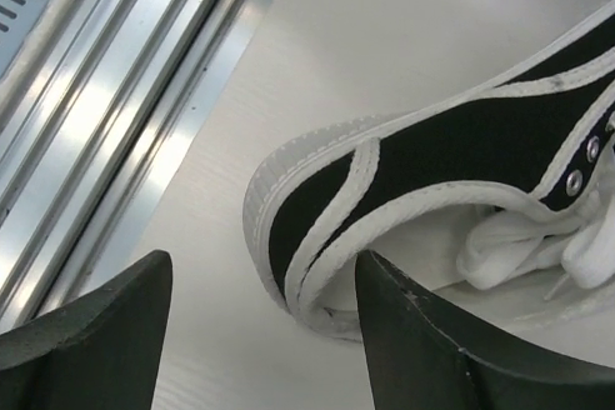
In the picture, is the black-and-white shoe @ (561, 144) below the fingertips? No.
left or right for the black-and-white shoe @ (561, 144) Right.
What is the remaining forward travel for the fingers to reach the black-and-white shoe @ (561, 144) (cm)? Roughly 4.1 cm.
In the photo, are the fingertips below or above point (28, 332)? Above.
